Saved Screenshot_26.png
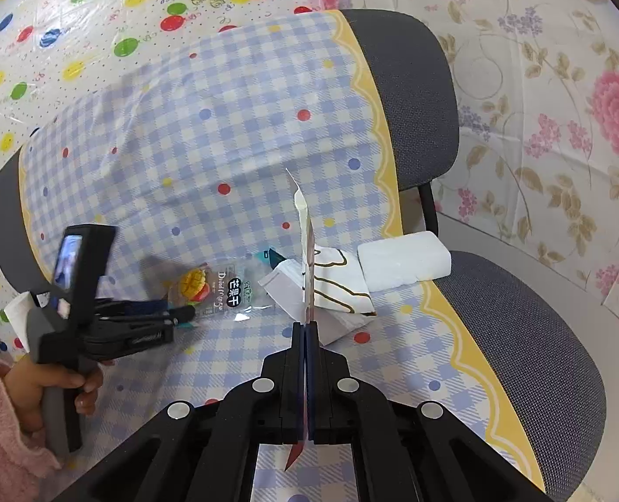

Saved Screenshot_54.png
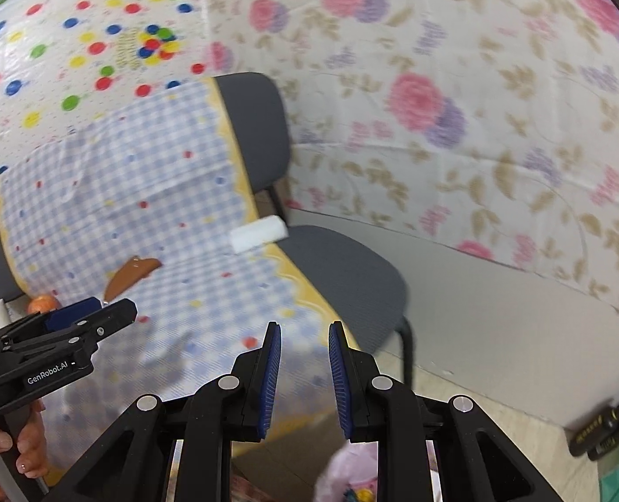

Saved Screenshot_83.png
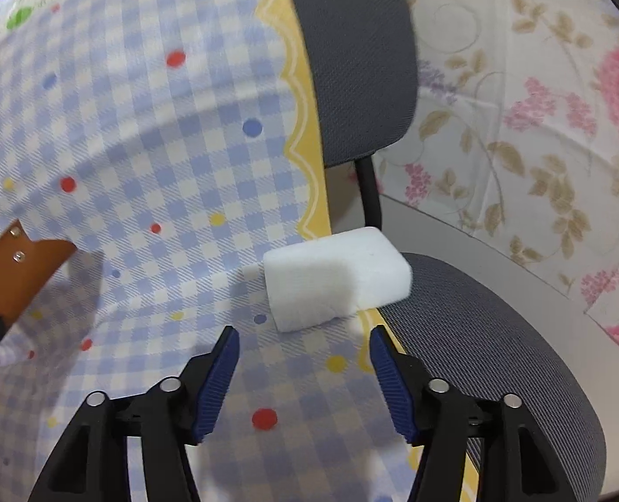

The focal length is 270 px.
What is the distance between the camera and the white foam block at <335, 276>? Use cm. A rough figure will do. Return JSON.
{"result_cm": 19}
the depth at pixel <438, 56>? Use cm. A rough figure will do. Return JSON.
{"result_cm": 24}
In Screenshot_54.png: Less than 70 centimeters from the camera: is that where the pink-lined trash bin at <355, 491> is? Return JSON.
{"result": true}
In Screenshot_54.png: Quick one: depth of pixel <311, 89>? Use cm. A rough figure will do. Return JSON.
{"result_cm": 54}
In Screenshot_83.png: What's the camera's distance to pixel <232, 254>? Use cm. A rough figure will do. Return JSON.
{"result_cm": 24}
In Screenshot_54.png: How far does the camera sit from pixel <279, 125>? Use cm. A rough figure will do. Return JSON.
{"result_cm": 51}
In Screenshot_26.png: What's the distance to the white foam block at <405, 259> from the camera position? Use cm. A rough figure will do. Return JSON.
{"result_cm": 29}
